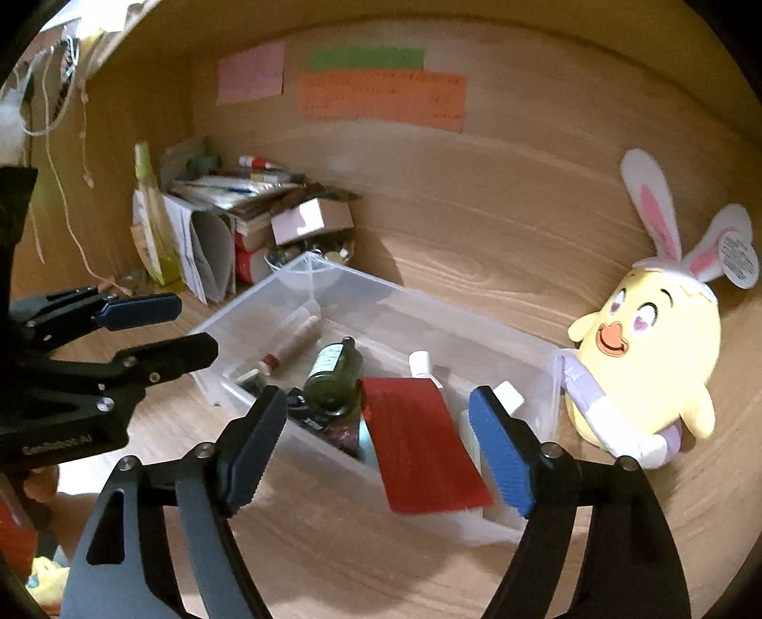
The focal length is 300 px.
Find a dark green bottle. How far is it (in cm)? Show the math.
Pixel: (332, 387)
Endpoints: (313, 364), (359, 385)
Size in the image = sqrt((359 - 313)^2 + (385 - 364)^2) = 51 px
True size ≈ 3.7 cm
Distance = focal length * true size / size in the image = 300 * 3.7 / 51 = 21.8 cm
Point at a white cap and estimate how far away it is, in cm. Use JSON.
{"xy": [514, 403], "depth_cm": 20.9}
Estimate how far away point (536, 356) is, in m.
0.23
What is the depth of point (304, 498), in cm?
18.1
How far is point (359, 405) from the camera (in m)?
0.23
